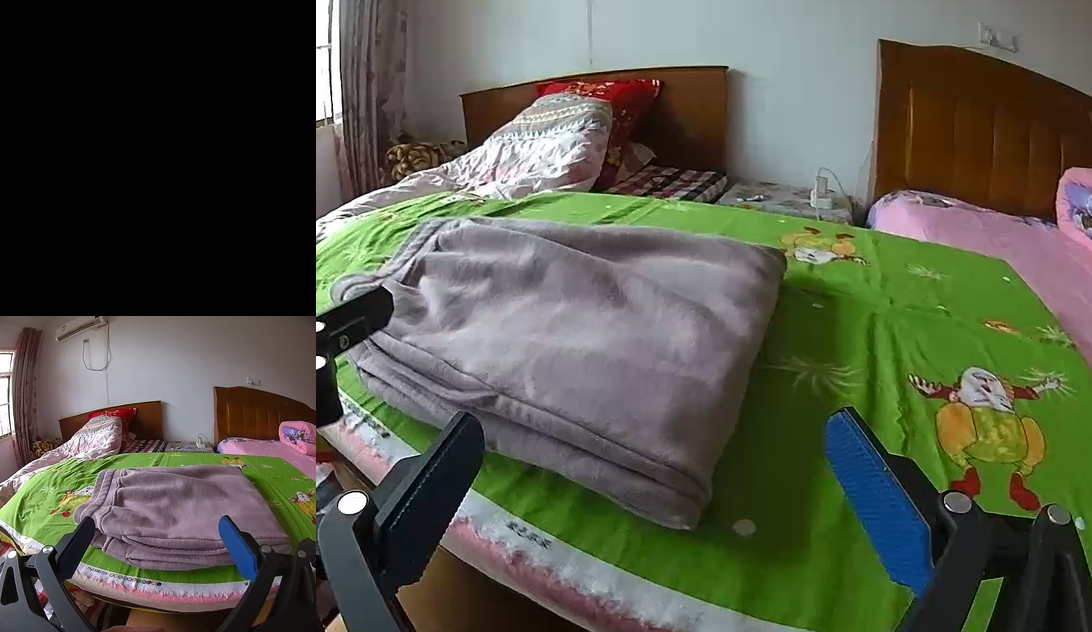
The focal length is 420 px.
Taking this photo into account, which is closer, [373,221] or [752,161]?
[373,221]

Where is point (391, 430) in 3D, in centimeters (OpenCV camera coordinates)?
(-18.6, 7.3, 19.3)

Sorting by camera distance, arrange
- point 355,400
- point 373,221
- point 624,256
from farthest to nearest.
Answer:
point 373,221 > point 624,256 > point 355,400

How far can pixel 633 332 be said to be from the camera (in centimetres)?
23.4

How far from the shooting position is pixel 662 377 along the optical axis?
0.663 ft

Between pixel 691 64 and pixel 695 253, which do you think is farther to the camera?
pixel 691 64

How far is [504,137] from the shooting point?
143.6cm

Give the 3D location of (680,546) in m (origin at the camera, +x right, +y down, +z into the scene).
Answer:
(-0.007, 0.099, 0.160)

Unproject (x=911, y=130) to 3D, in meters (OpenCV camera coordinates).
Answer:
(0.778, -0.661, 1.280)

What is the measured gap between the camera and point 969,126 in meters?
1.182

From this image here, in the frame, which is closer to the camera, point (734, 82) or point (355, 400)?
point (355, 400)

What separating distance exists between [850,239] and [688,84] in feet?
4.368

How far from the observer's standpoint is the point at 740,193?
148.3 centimetres

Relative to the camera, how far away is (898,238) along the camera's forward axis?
0.554 meters

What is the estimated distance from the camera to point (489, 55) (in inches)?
65.49

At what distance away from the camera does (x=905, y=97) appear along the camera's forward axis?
1.246 metres

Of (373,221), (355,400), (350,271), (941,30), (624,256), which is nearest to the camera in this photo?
(355,400)

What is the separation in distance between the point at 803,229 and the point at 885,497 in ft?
1.681

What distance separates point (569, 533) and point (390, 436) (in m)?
0.133

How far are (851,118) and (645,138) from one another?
2.897 ft

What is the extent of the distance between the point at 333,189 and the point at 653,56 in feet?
6.023

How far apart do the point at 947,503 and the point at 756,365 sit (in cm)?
20.9

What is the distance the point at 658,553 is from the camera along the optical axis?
0.511 ft
